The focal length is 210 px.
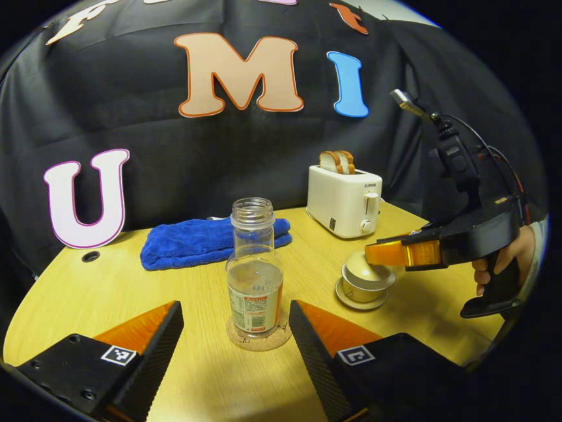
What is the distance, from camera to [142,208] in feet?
1.614

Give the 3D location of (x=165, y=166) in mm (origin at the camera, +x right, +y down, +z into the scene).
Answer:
(-296, -136, 474)

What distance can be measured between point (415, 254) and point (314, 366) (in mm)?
186

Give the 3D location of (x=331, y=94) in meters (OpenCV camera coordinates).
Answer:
(0.187, -0.424, 0.569)

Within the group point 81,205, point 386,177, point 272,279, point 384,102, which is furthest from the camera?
point 386,177

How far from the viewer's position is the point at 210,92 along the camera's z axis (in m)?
0.427

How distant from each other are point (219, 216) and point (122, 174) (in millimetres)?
318

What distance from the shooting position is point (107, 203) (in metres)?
0.402

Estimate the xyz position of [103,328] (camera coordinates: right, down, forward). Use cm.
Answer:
(-24.8, 20.1, 17.3)

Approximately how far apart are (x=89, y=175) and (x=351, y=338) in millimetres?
653

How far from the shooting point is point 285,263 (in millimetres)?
396

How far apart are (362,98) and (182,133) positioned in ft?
2.070

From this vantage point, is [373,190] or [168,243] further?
[373,190]

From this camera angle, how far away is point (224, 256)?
401mm

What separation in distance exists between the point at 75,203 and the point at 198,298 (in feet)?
1.590

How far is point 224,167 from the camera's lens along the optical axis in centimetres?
54.8

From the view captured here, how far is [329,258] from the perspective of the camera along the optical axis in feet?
1.375

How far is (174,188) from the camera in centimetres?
51.0

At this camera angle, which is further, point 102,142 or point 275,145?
point 275,145

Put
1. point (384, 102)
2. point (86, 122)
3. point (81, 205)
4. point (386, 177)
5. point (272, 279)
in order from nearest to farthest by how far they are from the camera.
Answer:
point (272, 279)
point (86, 122)
point (81, 205)
point (384, 102)
point (386, 177)

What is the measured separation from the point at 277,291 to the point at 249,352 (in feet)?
0.357

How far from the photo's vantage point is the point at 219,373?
0.162 metres

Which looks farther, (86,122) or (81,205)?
(81,205)
